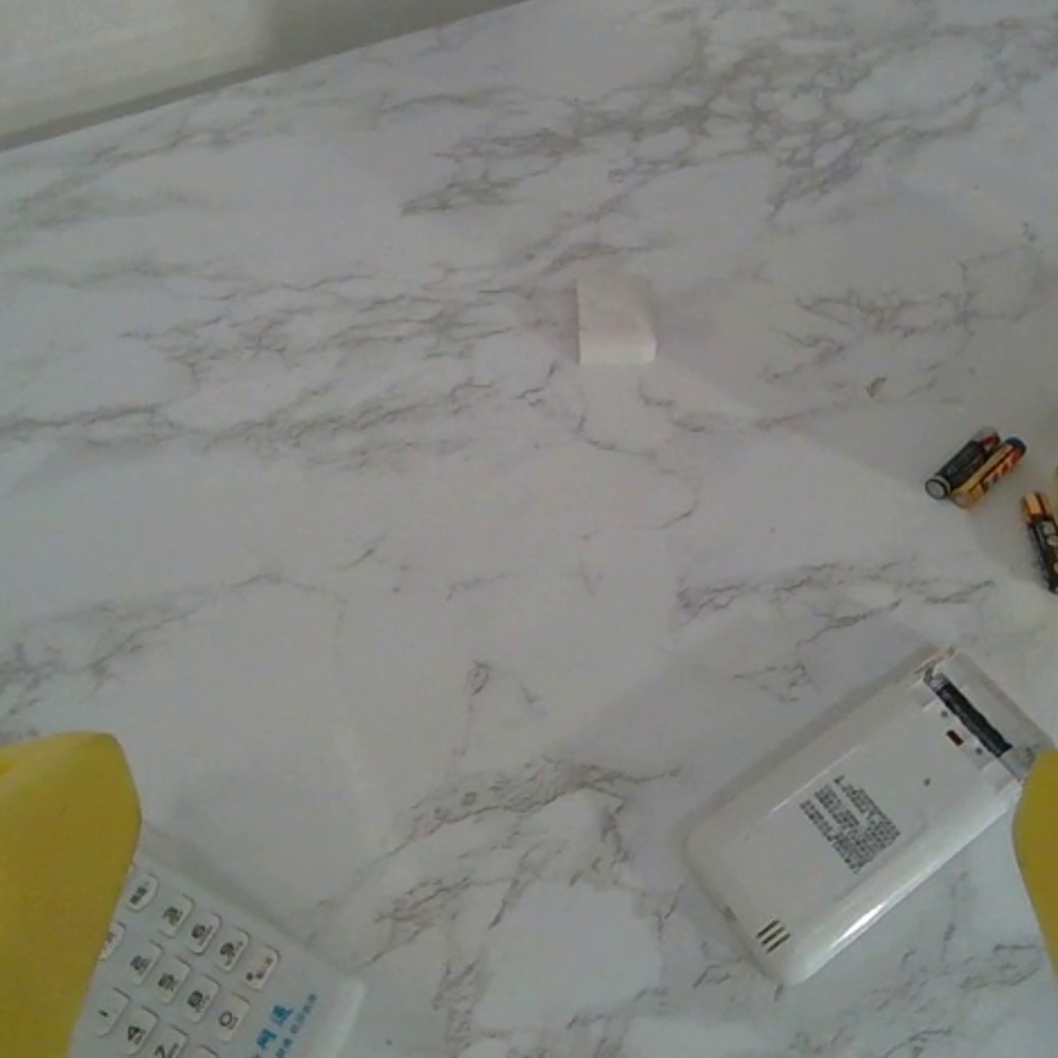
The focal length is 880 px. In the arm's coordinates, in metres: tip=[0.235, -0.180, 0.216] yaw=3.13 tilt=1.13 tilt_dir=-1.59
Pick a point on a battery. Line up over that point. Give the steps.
Battery: at (1054, 561)
Going straight down, the gripper lands at: (564, 1006)
Error right in the image ≈ 0.189 m
Error up in the image ≈ 0.156 m
Image right, in the arm's axes = (cos(yaw), sin(yaw)) = (cos(3.13), sin(3.13)) = (-1.000, 0.012)
Image up, in the arm's axes = (-sin(yaw), cos(yaw)) = (-0.012, -1.000)
Move = error right · image right + error up · image up = 0.189 · (-1.000, 0.012) + 0.156 · (-0.012, -1.000) = (-0.191, -0.154) m
Goal = tip + move = (0.235, -0.180) + (-0.191, -0.154) = (0.044, -0.334) m
Length of the move = √((-0.191)² + (-0.154)²) = 0.245 m
Already lined up (within 0.02 m)? 0.245 ≥ 0.02, so no
